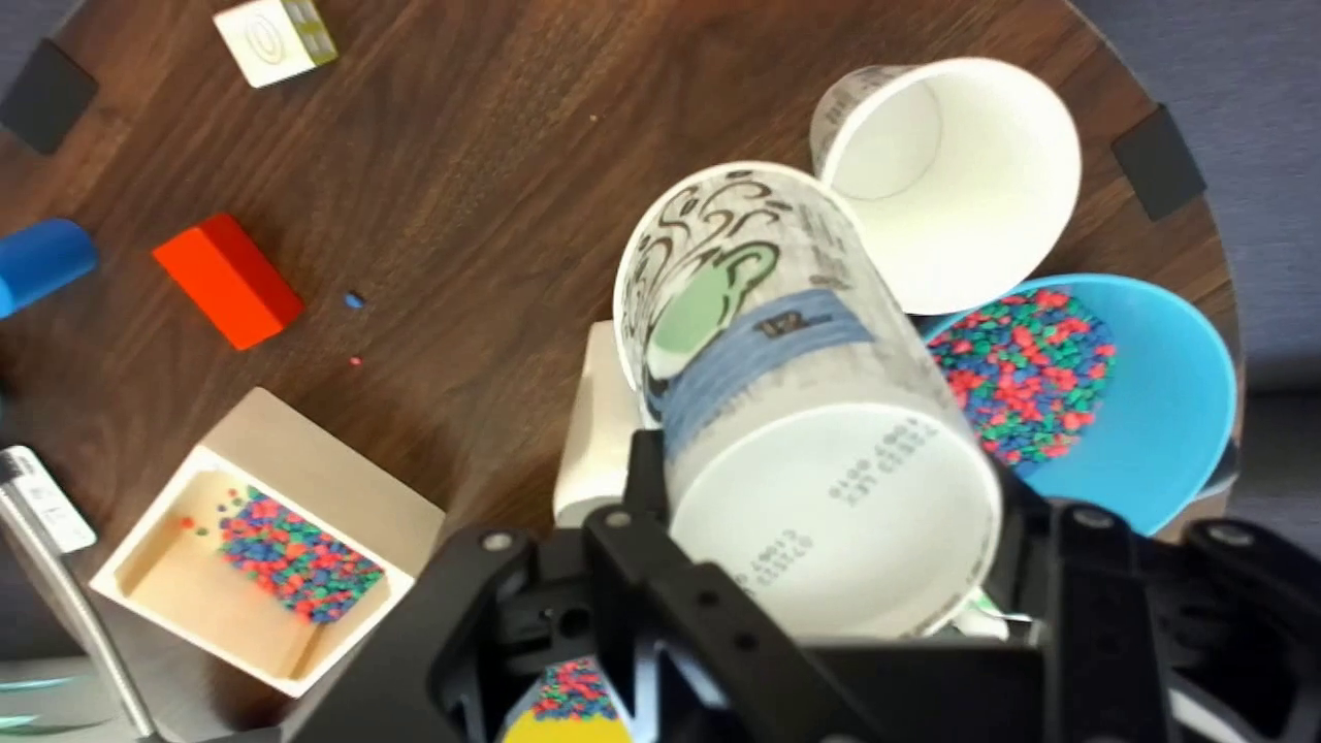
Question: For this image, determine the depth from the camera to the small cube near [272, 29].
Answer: 31.7 centimetres.

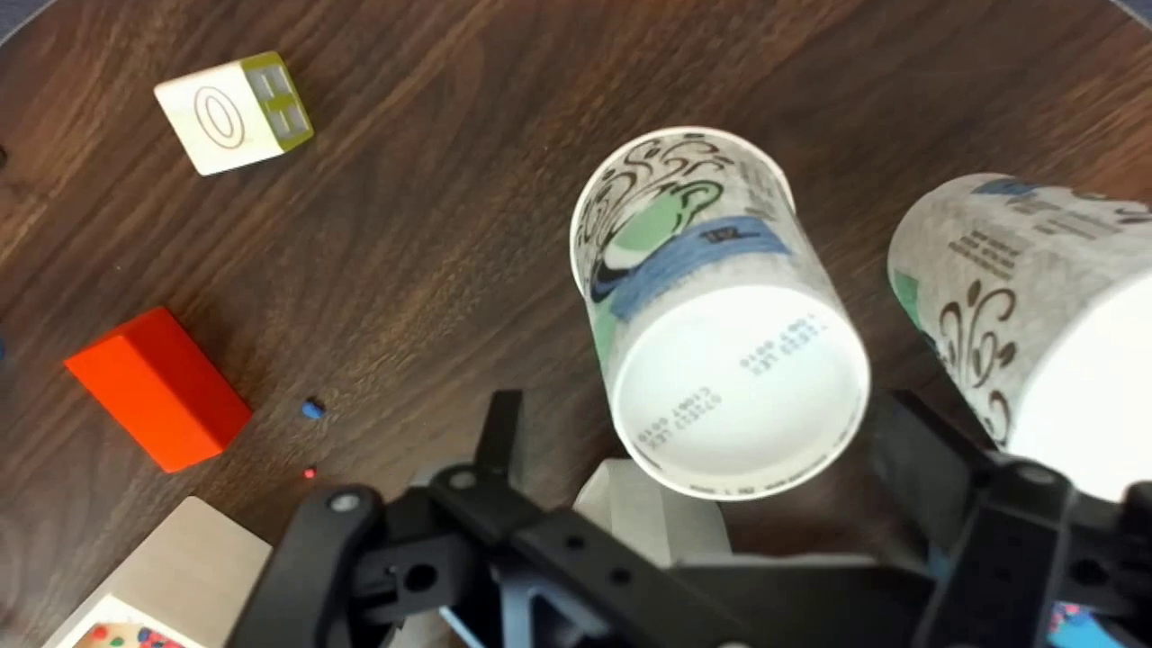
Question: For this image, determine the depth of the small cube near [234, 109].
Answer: 21.2 centimetres.

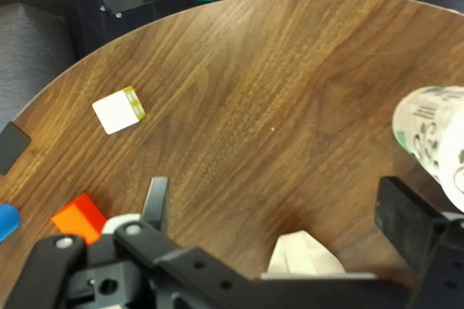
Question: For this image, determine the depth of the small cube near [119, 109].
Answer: 33.0 centimetres.

